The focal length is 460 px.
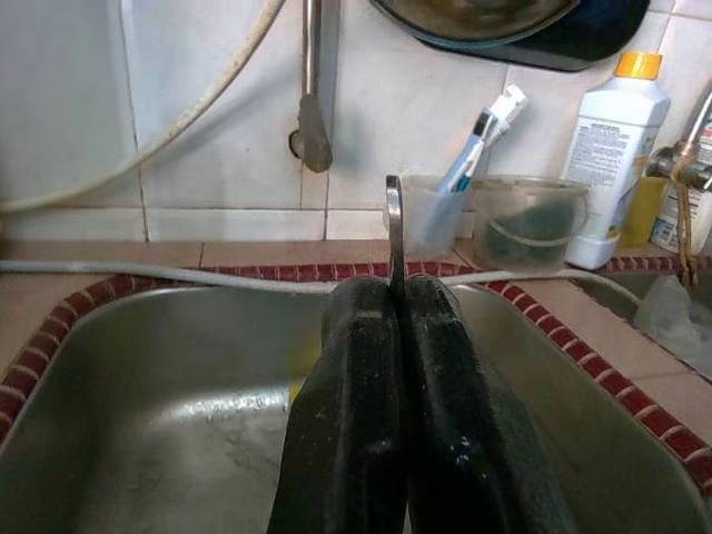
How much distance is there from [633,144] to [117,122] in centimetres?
51.0

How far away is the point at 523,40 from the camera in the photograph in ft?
1.463

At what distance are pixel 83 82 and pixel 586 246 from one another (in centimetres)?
53.7

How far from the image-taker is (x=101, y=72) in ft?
1.304

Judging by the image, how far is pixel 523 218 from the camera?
1.459ft

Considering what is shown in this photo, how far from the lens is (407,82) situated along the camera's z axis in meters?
0.470

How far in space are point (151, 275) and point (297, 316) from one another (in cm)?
14.0

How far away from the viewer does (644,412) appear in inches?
12.30

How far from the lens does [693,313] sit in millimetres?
593

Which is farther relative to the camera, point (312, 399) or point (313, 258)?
point (313, 258)

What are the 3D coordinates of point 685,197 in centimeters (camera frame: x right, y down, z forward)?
(42.0, -8.8, 57.2)

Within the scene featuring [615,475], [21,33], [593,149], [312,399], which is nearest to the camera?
[312,399]

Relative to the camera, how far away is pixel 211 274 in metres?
0.414

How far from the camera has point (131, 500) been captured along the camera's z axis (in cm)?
37.5

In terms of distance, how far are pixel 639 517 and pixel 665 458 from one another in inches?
1.95

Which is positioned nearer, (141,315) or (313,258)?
(141,315)

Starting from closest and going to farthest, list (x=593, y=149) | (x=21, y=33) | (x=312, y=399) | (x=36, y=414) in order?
(x=312, y=399) → (x=36, y=414) → (x=21, y=33) → (x=593, y=149)

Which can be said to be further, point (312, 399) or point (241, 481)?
point (241, 481)

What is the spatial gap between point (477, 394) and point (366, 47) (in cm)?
45.0

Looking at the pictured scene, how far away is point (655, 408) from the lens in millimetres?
313

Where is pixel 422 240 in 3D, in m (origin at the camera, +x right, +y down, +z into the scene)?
(0.068, -0.027, 0.489)

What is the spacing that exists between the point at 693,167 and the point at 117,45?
25.67 inches

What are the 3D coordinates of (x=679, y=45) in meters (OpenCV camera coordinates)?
(0.381, -0.264, 0.532)
